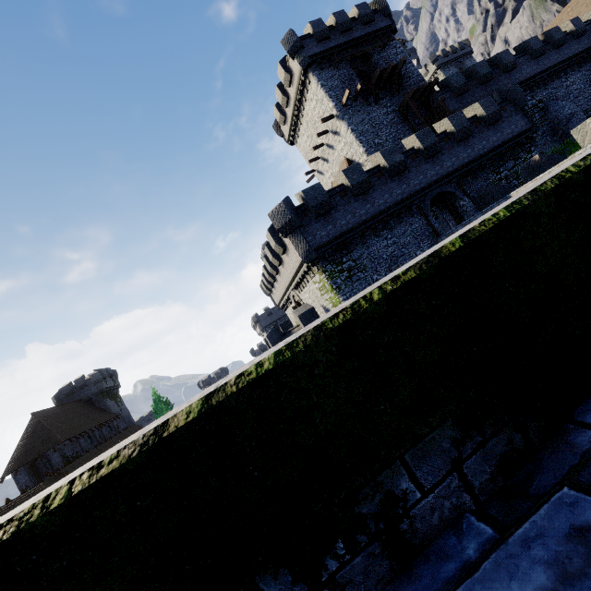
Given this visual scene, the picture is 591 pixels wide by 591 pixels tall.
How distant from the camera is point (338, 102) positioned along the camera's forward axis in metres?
26.0

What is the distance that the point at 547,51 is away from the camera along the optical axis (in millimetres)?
27641

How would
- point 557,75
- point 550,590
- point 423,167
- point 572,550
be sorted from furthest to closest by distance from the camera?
point 557,75 > point 423,167 > point 572,550 > point 550,590

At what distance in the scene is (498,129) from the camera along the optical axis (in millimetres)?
21453

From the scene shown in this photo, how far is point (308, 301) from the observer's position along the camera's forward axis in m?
24.2

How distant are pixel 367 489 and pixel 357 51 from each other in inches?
1338

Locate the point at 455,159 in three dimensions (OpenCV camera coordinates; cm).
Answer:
(1107, -941, 2042)

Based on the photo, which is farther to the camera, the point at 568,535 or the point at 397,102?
the point at 397,102

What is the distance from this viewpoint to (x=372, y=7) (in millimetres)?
28266

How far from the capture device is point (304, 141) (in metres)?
33.3

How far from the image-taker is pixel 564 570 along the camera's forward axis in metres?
0.92

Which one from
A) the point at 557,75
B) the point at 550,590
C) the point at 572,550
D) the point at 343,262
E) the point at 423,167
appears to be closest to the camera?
the point at 550,590

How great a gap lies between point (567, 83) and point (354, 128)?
21.5m

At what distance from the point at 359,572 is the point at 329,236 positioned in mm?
17543

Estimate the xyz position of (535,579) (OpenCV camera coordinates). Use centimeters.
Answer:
(76, 90, 94)

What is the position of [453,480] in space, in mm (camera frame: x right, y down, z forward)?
(691, 808, 1290)

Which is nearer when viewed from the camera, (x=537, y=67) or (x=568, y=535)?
(x=568, y=535)

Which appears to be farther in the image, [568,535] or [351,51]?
[351,51]

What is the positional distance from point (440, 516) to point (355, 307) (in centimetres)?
95

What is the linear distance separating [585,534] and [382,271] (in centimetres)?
1832

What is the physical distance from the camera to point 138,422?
249 feet

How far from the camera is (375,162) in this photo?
19.8 metres

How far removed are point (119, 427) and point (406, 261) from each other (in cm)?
5443
